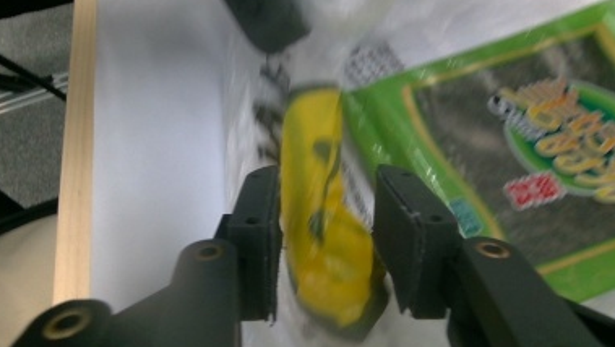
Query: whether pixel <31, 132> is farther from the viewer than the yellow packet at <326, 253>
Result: yes
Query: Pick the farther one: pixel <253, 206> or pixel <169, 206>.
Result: pixel <169, 206>
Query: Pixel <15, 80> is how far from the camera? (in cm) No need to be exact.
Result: approximately 106 centimetres
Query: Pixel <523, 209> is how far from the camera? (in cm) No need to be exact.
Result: approximately 13 centimetres
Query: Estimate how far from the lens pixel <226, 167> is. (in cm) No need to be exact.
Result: approximately 17 centimetres
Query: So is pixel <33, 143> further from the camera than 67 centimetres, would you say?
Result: yes
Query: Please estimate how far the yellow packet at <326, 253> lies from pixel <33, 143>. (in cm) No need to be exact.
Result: approximately 118 centimetres
